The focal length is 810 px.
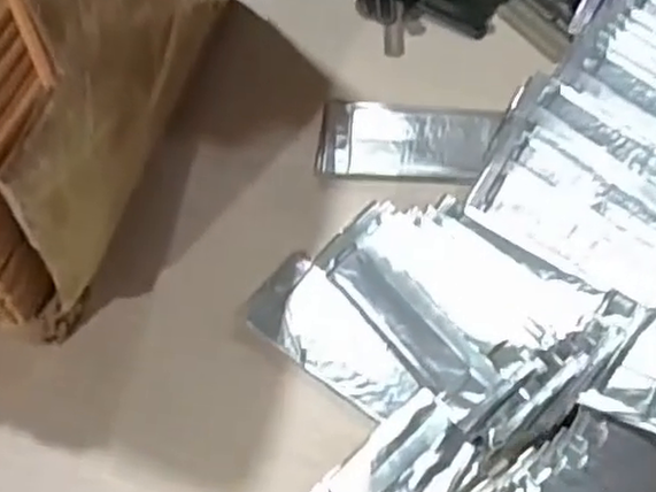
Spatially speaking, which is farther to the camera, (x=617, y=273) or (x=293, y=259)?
(x=293, y=259)

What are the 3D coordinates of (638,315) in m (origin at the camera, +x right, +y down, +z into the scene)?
(0.153, 0.034, 0.385)

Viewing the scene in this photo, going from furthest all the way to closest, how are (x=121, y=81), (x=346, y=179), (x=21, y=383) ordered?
1. (x=346, y=179)
2. (x=21, y=383)
3. (x=121, y=81)

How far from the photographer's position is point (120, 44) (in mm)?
360

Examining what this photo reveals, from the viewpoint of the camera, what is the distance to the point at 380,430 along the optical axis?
1.281 ft

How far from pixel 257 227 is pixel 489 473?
7.06 inches

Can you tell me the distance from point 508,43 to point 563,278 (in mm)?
168

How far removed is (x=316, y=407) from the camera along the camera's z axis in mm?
398

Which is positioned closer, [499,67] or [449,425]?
[449,425]

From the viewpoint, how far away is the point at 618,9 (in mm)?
397

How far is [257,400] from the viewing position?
1.320 ft

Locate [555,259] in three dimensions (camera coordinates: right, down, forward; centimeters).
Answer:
(11.7, 0.7, 40.5)

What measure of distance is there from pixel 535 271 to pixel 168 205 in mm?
202

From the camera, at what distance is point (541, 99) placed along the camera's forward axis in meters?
0.407

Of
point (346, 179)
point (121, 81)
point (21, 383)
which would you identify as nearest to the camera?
point (121, 81)

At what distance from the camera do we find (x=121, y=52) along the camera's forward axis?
1.187ft

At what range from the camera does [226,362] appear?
1.348 ft

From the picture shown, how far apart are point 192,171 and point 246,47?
0.298 ft

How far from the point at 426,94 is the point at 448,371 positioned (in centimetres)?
17.6

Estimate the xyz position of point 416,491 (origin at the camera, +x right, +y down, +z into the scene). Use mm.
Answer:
(42, 116, 375)

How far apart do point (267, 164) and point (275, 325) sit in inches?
3.95

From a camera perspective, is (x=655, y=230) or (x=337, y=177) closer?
(x=655, y=230)

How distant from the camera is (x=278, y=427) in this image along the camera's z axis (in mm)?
396
